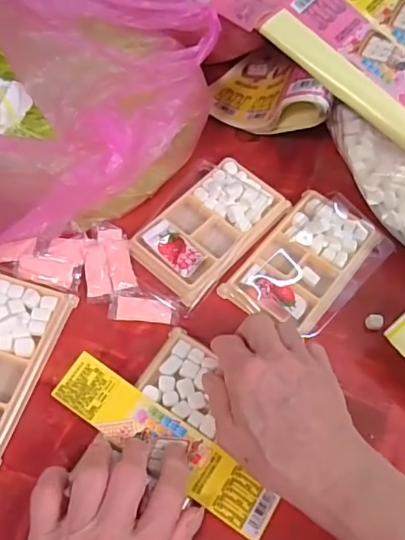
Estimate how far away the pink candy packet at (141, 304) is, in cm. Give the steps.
Endpoints: (109, 305), (183, 311)
True span: about 6.0 cm
Span in pixels = sqrt((183 - 109)^2 + (311 - 305)^2) = 74 px
Focal length: about 510 px
Depth = focal length * true span / span in pixels = 510 * 6.0 / 74 = 41.4 cm
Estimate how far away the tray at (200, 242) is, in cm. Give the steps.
Endpoints: (257, 176), (157, 278)
True span: about 12.3 cm
Span in pixels = sqrt((257 - 157)^2 + (278 - 176)^2) = 143 px
Depth = focal length * true span / span in pixels = 510 * 12.3 / 143 = 43.9 cm
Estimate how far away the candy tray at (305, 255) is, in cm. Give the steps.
Endpoints: (347, 201), (246, 312)
True span: about 12.8 cm
Span in pixels = sqrt((347 - 246)^2 + (312 - 201)^2) = 150 px
Depth = focal length * true span / span in pixels = 510 * 12.8 / 150 = 43.5 cm
